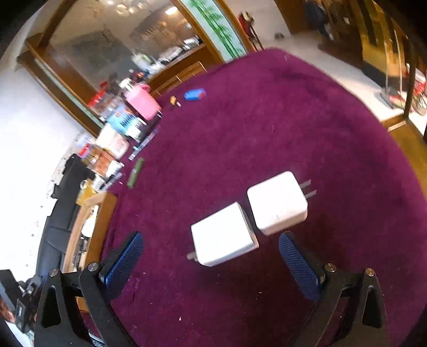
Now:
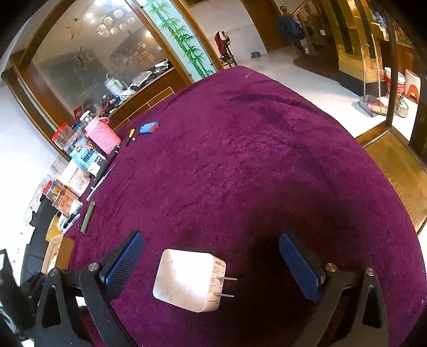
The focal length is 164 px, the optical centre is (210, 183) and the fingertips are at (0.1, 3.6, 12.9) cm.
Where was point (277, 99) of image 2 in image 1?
[317, 81]
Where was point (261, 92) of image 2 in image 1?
[303, 72]
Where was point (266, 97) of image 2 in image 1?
[308, 77]
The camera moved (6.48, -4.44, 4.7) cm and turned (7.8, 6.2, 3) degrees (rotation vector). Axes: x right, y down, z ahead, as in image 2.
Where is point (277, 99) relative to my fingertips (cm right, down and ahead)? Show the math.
In image 1: (317, 81)
Lens distortion: too large to triangulate
Depth by eye ≈ 21.0 cm
Right of the camera ≈ 10.1 cm
Down from the camera ≈ -12.8 cm
From the fingertips = (right, down, depth) - fingertips = (10.1, -12.8, 21.0) - (0.1, 3.6, 12.9) = (10.0, -16.4, 8.1) cm
Between the fingers? no
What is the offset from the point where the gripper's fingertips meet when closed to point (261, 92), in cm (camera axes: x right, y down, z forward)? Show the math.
In image 1: (303, 72)
Lens distortion: too large to triangulate
Depth by eye ≈ 24.6 cm
Right of the camera ≈ 9.0 cm
Down from the camera ≈ -16.1 cm
From the fingertips = (right, down, depth) - fingertips = (9.0, -16.1, 24.6) - (0.1, 3.6, 12.9) = (8.9, -19.7, 11.7) cm
Between the fingers? no
